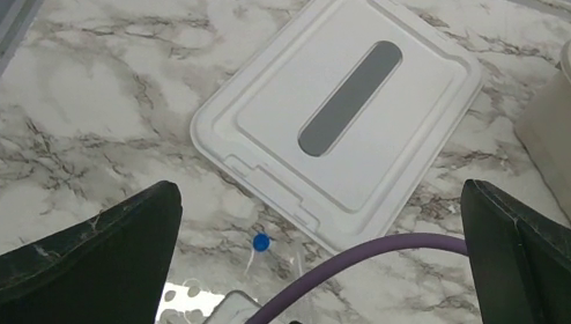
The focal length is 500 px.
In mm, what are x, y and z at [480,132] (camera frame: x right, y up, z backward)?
(219, 33, -541)

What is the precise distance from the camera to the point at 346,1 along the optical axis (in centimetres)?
56.9

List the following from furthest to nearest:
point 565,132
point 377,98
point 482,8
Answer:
point 482,8
point 377,98
point 565,132

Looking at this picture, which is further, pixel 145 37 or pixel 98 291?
pixel 145 37

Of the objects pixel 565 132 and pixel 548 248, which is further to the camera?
pixel 565 132

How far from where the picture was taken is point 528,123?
1.676 ft

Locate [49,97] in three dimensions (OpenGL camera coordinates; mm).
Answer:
(-222, 62, -501)

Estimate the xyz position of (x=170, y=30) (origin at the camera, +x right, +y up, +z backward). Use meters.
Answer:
(-0.120, 0.140, -0.542)

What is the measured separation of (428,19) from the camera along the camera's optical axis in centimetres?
59.0

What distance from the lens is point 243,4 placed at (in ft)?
1.853

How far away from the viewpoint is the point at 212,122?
0.496m

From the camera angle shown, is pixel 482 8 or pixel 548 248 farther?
pixel 482 8

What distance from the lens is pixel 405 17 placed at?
0.568 meters

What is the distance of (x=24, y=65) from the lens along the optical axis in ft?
1.673

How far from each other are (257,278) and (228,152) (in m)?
0.119

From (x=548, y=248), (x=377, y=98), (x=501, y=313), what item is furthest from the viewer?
(x=377, y=98)

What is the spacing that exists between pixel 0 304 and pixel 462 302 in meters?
0.465

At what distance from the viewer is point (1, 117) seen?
0.490m

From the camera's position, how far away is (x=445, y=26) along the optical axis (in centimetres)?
59.0

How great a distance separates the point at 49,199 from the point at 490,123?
453 millimetres

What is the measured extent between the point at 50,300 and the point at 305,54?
1.544 feet

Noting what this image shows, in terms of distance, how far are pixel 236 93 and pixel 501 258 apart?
41.9 centimetres

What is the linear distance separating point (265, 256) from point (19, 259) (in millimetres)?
382
